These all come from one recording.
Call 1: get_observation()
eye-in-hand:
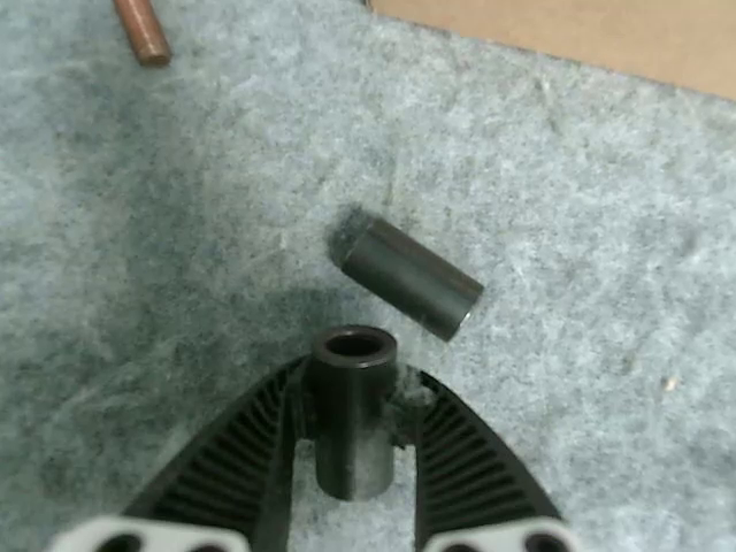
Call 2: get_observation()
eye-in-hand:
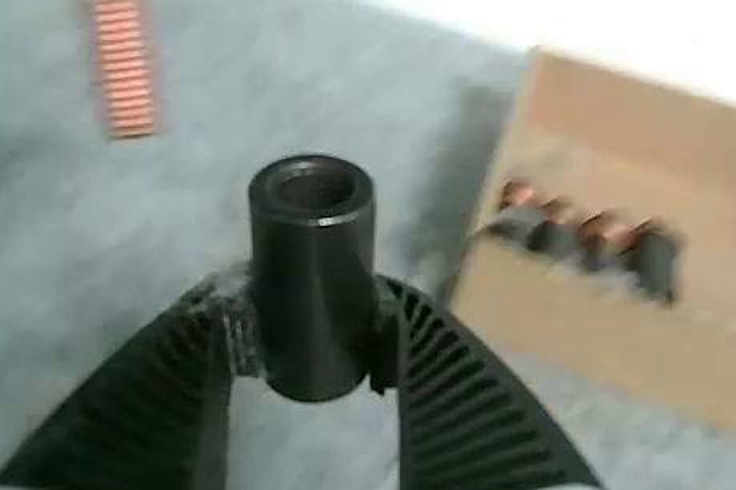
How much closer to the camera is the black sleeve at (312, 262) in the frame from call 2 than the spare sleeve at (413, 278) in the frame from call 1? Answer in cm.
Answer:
2.2 centimetres
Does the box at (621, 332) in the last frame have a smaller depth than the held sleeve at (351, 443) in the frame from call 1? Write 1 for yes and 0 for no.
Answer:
0
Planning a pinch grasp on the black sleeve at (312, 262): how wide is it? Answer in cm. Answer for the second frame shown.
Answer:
about 2.0 centimetres
